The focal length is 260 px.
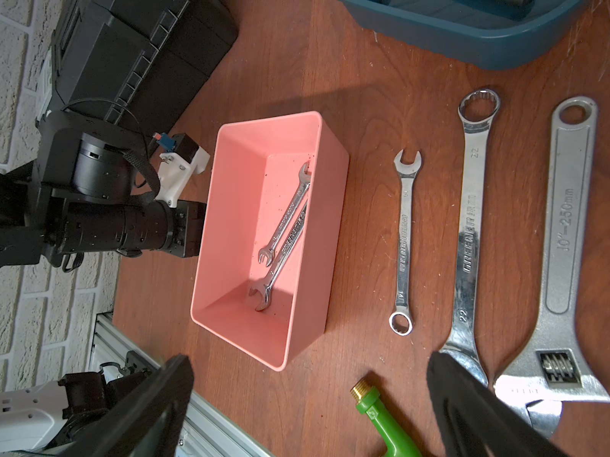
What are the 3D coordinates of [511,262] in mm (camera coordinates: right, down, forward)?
(176, 27, 212)

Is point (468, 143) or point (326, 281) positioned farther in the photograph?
point (326, 281)

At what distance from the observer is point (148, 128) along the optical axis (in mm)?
539

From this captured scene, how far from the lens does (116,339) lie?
0.636m

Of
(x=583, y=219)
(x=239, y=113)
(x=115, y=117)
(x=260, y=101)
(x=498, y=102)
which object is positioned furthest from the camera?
(x=115, y=117)

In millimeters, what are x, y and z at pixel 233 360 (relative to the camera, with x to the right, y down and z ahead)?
(-109, 189, 399)

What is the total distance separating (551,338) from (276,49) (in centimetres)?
46.6

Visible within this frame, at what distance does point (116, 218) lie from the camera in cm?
27.8

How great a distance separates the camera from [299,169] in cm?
35.1

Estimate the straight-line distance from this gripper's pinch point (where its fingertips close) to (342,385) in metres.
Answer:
0.232

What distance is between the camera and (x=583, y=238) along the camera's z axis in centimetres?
18.4

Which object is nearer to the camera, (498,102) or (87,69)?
(498,102)

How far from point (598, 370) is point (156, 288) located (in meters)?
0.647

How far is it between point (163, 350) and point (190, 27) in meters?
0.541

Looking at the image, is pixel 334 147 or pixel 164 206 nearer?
pixel 334 147

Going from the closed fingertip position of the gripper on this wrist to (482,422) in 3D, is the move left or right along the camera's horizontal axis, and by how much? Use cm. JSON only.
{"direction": "right", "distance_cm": 4.6}

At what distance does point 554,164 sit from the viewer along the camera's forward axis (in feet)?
0.644

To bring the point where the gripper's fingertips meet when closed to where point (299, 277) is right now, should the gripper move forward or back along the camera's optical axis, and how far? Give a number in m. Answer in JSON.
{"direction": "forward", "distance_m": 0.141}

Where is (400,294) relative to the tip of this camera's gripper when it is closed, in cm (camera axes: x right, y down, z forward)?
(9.2, 1.3, 16.0)

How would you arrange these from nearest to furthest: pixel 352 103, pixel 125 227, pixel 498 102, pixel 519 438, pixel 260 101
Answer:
pixel 519 438 → pixel 498 102 → pixel 125 227 → pixel 352 103 → pixel 260 101

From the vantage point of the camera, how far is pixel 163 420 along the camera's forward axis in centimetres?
7.8

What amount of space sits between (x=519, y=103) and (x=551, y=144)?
1.77 inches

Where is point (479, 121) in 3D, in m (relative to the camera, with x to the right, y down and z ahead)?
(0.161, -0.092, 0.229)

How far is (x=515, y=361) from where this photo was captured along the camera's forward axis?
0.651 feet

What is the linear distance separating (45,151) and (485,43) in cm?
36.2

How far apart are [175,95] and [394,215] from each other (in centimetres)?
47.8

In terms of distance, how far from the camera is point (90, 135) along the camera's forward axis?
0.225m
